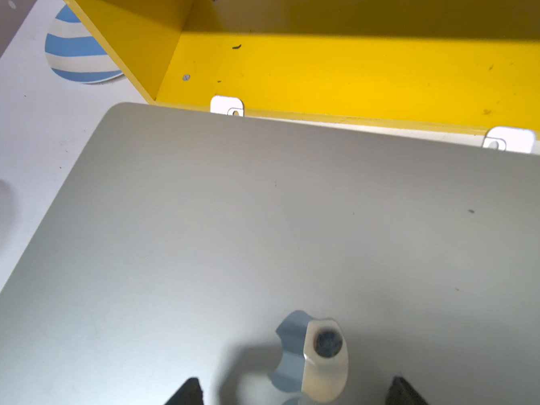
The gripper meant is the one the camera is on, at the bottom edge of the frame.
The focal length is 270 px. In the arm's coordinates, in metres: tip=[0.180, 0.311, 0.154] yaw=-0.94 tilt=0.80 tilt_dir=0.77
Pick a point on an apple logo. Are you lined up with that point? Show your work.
Apple logo: at (290, 358)
Spot straight below the gripper: (300, 387)
Gap right in the image ≈ -0.004 m
Gap up in the image ≈ 0.009 m
Image right, in the arm's axes = (cos(yaw), sin(yaw)) = (cos(-0.94), sin(-0.94)) = (0.590, -0.808)
Image up, in the arm's axes = (-sin(yaw), cos(yaw)) = (0.808, 0.590)
Move = gap right · image right + gap up · image up = -0.004 · (0.590, -0.808) + 0.009 · (0.808, 0.590) = (0.005, 0.009) m
New position = tip + move = (0.180, 0.311) + (0.005, 0.009) = (0.185, 0.320) m
Distance to move = √(0.005² + 0.009²) = 0.010 m
Lined up (within 0.02 m)? 0.010 < 0.02, so yes
